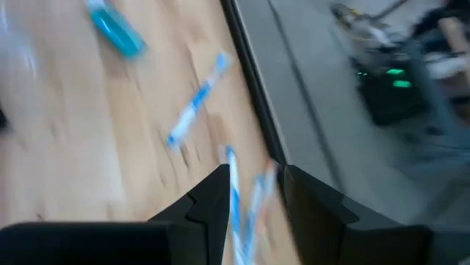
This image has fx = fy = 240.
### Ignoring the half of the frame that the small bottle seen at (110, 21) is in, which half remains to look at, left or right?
right

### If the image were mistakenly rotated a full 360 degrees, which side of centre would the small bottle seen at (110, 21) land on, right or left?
left

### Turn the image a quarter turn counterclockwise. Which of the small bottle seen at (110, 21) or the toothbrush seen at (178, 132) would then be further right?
the toothbrush

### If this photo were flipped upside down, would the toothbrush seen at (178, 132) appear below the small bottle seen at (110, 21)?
no

